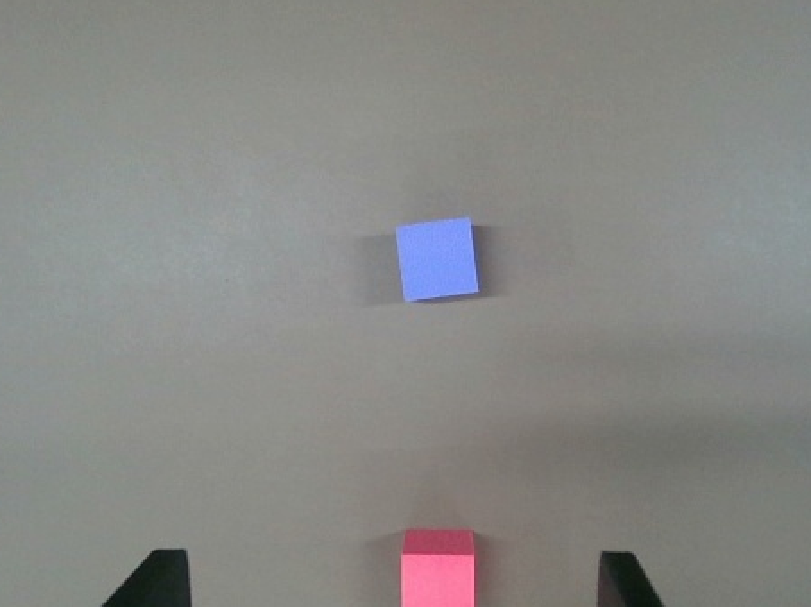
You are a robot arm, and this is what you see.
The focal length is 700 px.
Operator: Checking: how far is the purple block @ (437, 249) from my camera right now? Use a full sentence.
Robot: The purple block @ (437, 249) has a depth from the camera of 55.2 centimetres.
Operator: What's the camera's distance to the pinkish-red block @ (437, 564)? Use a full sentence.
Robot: In camera coordinates, the pinkish-red block @ (437, 564) has a depth of 57.7 centimetres.
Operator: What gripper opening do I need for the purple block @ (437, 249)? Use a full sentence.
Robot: The span of the purple block @ (437, 249) from edge to edge is 6.0 centimetres.
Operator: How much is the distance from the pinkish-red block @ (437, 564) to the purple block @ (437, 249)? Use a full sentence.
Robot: The direct distance between the pinkish-red block @ (437, 564) and the purple block @ (437, 249) works out to 26.0 centimetres.
